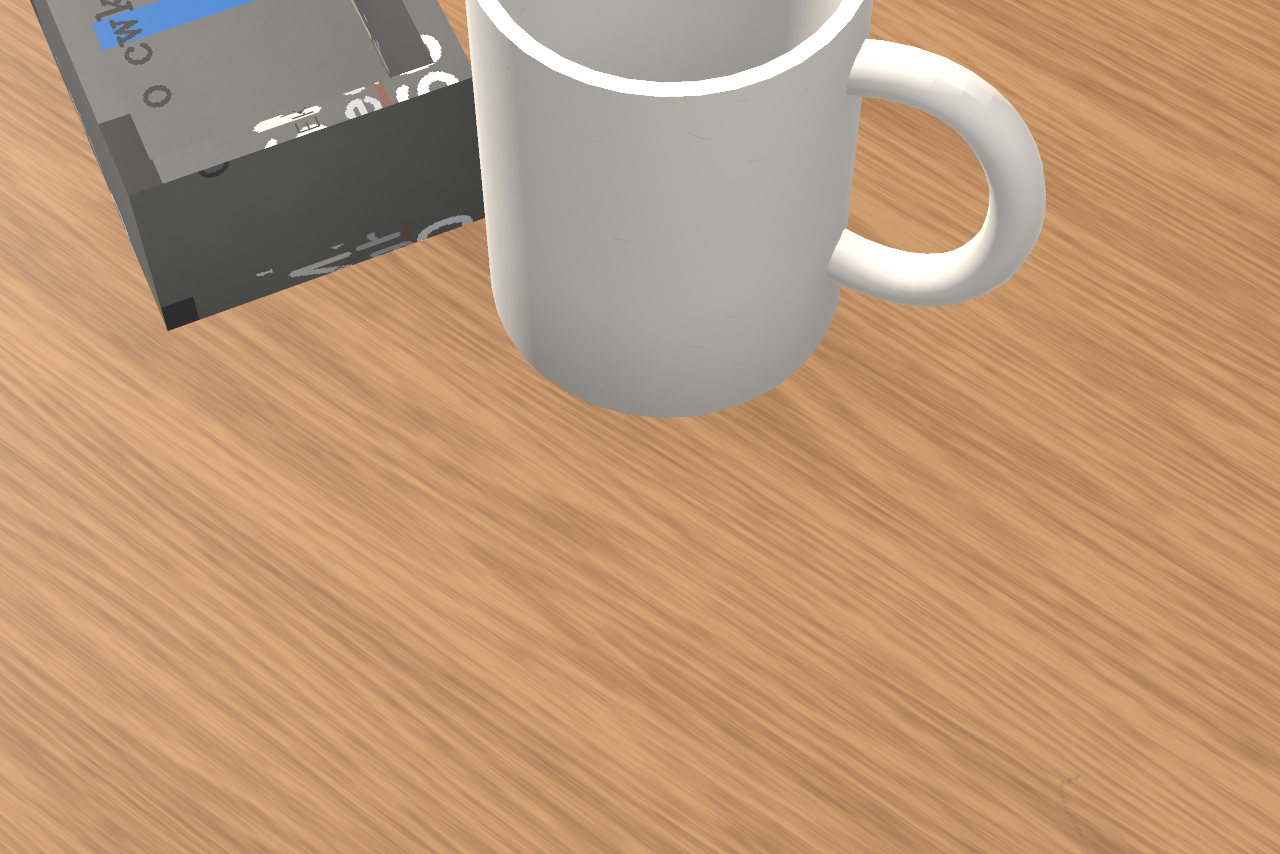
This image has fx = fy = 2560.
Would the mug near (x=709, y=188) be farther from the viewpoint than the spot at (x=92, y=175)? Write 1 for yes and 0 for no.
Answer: 0
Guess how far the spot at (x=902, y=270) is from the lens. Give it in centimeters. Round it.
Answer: 48 cm
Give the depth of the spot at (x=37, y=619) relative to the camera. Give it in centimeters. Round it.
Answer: 48 cm
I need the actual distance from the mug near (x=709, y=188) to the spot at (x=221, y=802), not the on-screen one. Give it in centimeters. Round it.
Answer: 14 cm
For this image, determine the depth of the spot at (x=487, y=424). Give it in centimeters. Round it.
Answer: 50 cm
